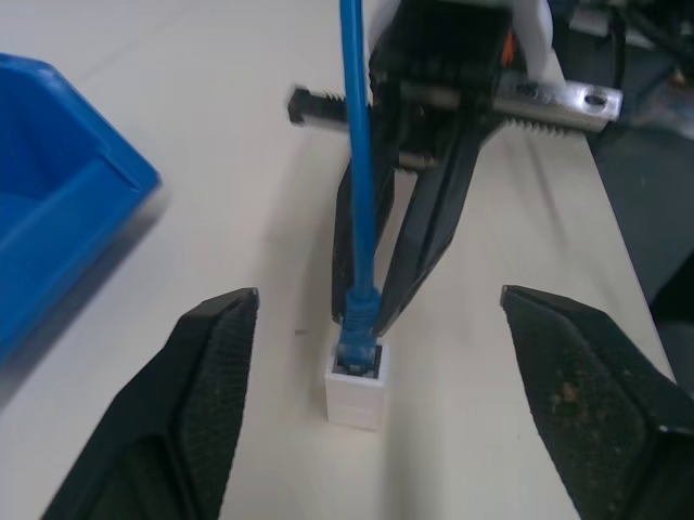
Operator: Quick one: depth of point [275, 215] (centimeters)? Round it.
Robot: About 24 cm.
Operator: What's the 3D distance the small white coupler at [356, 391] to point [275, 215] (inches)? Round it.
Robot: Around 5 in, point to point.
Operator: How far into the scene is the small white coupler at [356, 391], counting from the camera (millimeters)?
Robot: Depth: 142 mm.
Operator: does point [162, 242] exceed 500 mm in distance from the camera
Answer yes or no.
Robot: No.
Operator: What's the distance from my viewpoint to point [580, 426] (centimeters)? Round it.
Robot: Somewhere near 7 cm.
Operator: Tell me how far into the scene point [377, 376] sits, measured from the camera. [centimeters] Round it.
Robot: 14 cm from the camera.
